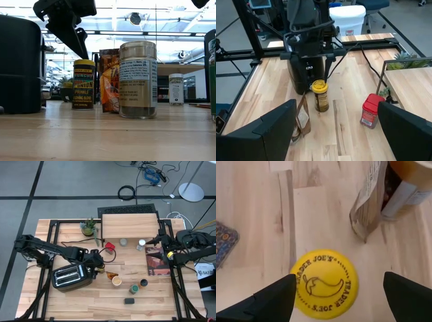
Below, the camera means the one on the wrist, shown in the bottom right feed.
Q1. In this picture, how far from the camera is the round yellow-lidded jar at pixel [324, 283] (cm)? Round it.
A1. The round yellow-lidded jar at pixel [324, 283] sits about 11 centimeters away.

Q2. How far sideways must you move the gripper to be aligned with the round yellow-lidded jar at pixel [324, 283] (cm)? Round it.
A2. It comes to 1 centimeter left.

